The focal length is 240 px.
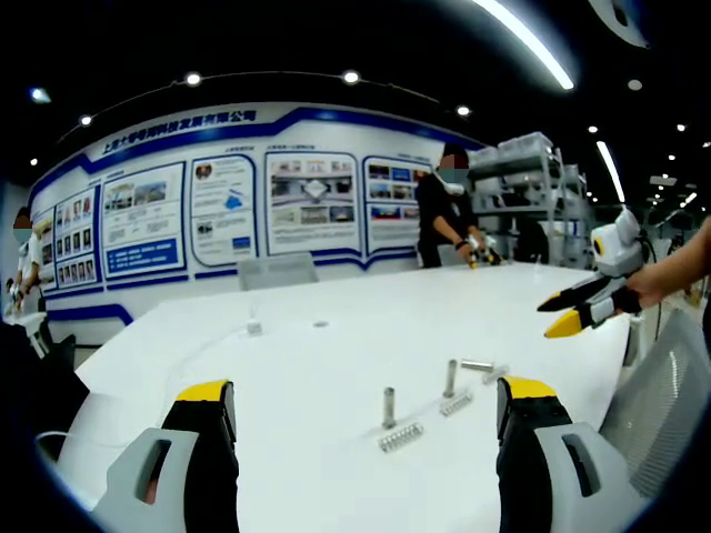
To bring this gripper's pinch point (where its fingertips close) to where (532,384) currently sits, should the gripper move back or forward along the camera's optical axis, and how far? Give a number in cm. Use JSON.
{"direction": "back", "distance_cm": 3.6}

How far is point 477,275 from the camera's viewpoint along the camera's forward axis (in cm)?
110.1

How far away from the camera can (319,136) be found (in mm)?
2119

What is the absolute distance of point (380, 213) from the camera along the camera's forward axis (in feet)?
8.155

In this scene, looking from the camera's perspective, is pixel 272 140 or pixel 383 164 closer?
pixel 272 140

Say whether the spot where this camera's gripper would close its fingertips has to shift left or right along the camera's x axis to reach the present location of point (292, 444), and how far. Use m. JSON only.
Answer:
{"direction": "left", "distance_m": 0.083}

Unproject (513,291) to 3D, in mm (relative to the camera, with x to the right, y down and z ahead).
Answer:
(580, 75, 771)

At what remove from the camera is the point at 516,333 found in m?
0.437

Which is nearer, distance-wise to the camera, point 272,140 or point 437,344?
point 437,344

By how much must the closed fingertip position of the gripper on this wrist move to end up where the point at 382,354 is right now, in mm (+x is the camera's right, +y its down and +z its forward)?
(34, 98, 309)

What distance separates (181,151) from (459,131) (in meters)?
3.562

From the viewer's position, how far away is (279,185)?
204.1 centimetres

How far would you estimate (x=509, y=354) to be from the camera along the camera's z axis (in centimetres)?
35.9

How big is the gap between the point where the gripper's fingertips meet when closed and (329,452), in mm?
166

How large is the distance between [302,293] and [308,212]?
144.7cm

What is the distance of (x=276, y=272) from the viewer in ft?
3.775

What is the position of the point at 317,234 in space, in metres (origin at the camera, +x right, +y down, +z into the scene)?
(-0.445, -0.362, 2.258)

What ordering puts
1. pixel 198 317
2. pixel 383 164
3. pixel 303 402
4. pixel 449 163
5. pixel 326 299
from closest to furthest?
pixel 303 402 < pixel 198 317 < pixel 326 299 < pixel 449 163 < pixel 383 164

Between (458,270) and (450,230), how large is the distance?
0.881 ft

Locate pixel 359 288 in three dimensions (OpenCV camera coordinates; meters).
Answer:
(-0.014, 0.068, 0.991)

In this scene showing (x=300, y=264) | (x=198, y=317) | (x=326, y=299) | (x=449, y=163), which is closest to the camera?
(x=198, y=317)

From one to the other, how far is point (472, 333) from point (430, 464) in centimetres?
35.4

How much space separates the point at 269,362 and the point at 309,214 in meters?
1.969

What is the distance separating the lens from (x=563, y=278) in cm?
88.7

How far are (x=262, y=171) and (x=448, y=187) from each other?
1654 mm

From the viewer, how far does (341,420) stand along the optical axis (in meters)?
0.255
